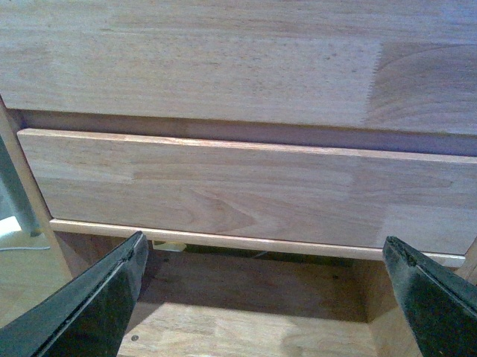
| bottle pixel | Not in this picture |
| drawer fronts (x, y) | (224, 187) |
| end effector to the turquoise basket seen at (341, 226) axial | Not in the image |
